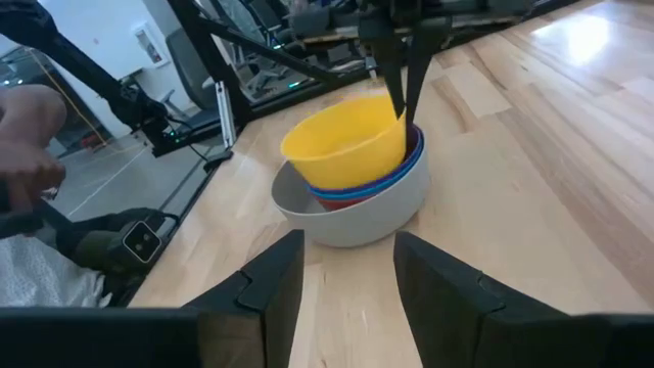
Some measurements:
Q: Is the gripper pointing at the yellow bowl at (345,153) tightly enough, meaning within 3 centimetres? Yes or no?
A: yes
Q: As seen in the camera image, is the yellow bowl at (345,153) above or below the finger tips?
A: above
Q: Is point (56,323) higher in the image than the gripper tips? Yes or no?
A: no
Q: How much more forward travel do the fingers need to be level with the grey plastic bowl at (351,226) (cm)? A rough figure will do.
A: 15 centimetres
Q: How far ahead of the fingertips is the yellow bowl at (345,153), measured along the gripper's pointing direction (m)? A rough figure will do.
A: 0.15 metres
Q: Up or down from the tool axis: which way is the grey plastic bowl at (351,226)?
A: down
